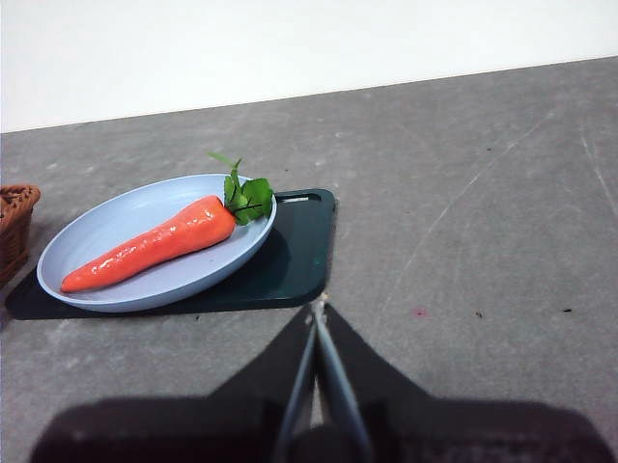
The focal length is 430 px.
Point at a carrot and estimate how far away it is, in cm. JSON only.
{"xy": [207, 222], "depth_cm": 35.9}
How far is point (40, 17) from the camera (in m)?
0.715
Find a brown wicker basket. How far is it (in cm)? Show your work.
Pixel: (17, 198)
Opposite edges: (20, 184), (20, 267)
Size in the image = 267 - 184 = 83 px
Actual size ≈ 7.9 cm
Distance from the camera = focal length · actual size / size in the image = 430 · 7.9 / 83 = 40.9 cm
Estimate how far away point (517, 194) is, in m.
0.388
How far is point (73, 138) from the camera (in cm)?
74.0
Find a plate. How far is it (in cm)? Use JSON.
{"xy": [129, 214], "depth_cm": 43.2}
